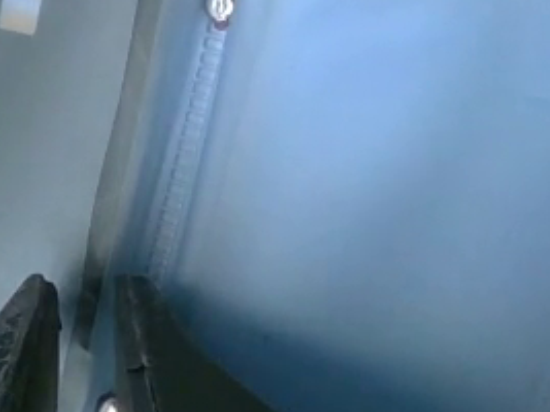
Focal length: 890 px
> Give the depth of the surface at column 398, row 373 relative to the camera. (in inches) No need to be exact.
5 inches
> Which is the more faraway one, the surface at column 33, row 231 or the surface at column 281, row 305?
the surface at column 33, row 231
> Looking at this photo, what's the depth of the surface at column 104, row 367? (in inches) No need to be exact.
6 inches
